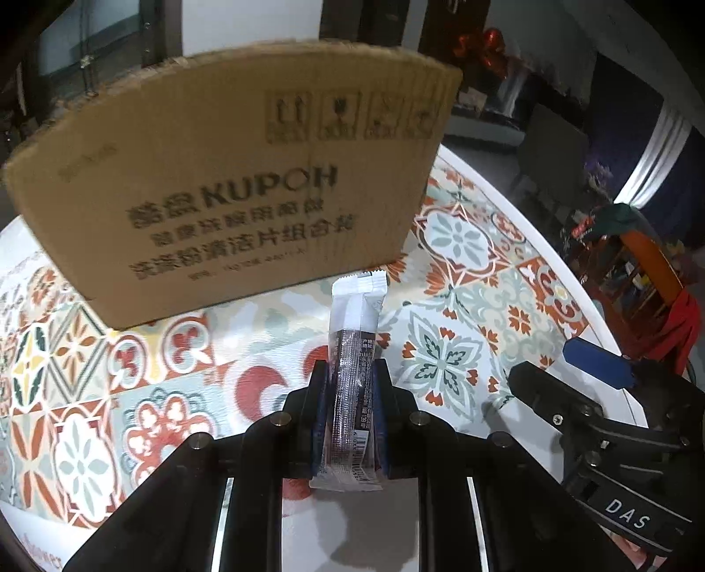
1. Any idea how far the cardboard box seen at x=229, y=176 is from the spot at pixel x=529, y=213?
2.079 m
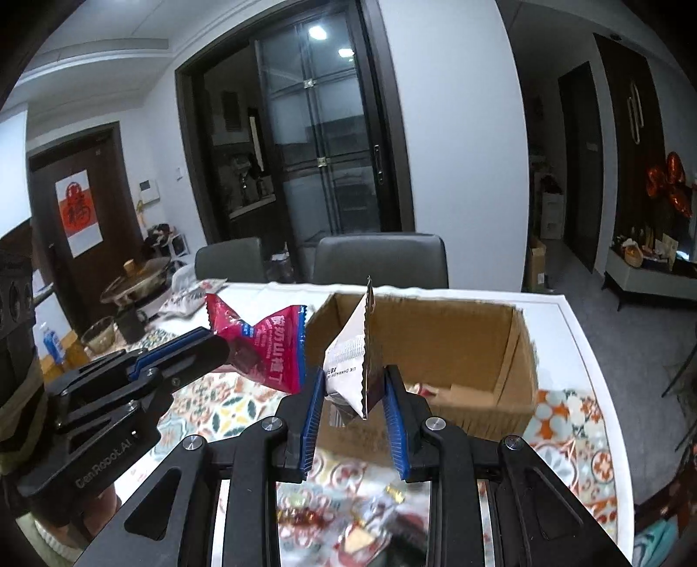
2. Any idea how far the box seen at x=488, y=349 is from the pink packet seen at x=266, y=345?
0.267 m
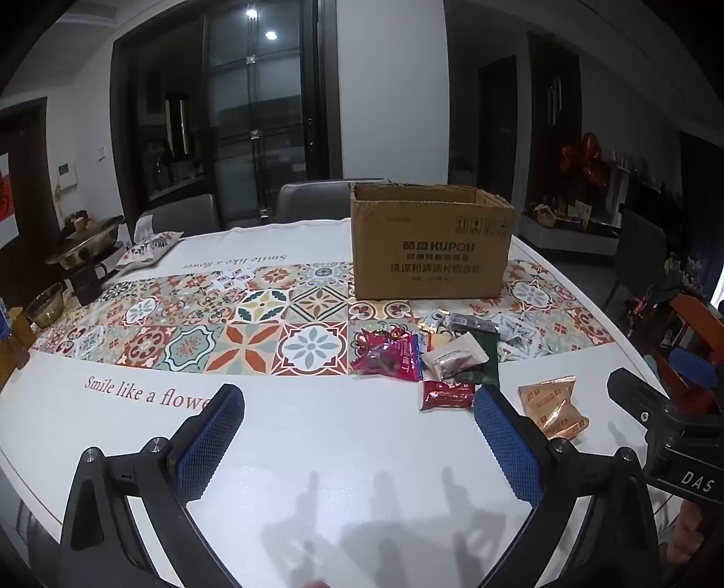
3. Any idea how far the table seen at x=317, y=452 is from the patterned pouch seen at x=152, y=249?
0.704 m
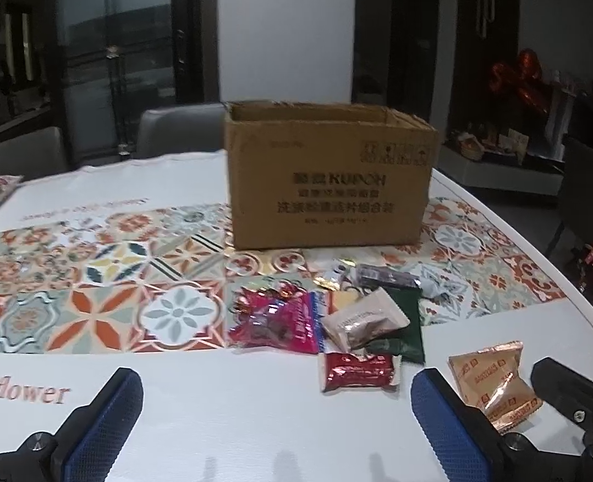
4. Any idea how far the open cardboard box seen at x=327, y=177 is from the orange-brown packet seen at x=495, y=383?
0.255 m
